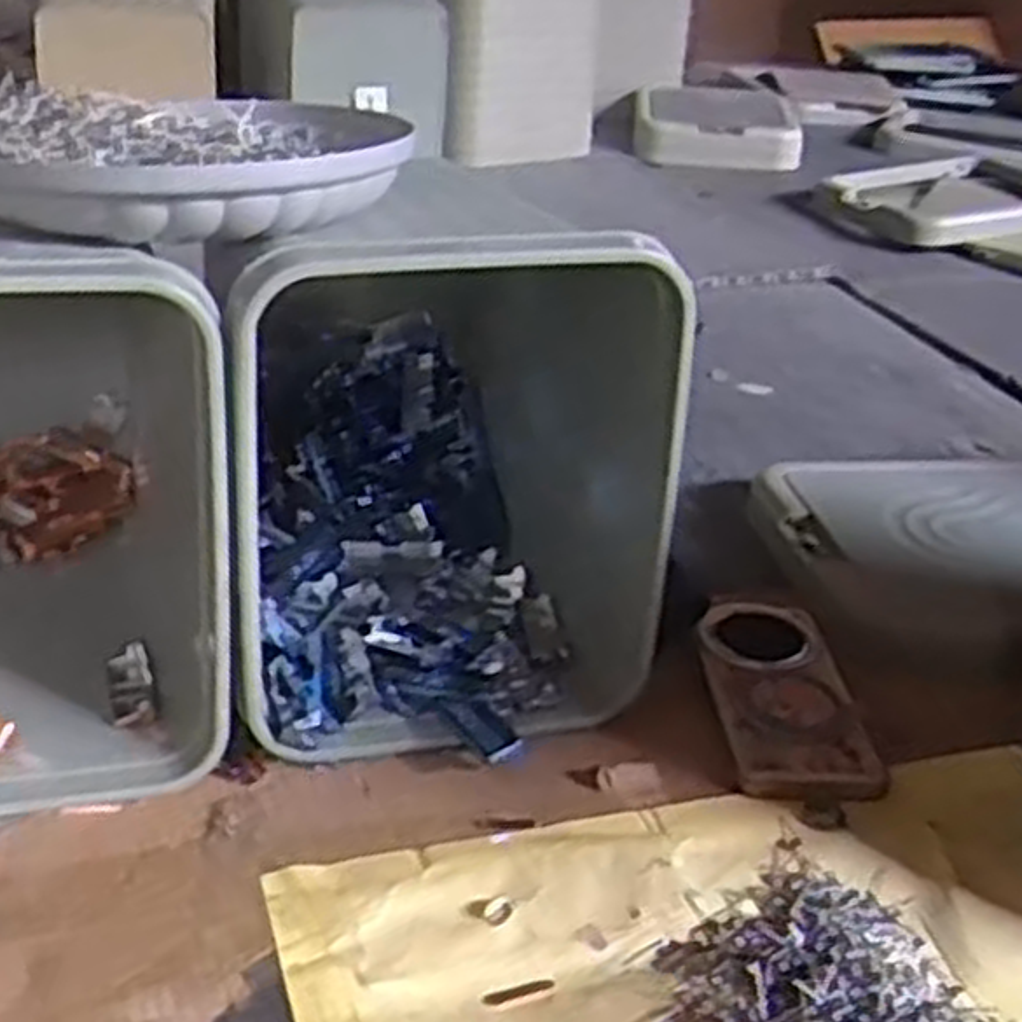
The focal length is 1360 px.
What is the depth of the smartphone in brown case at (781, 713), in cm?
73.0
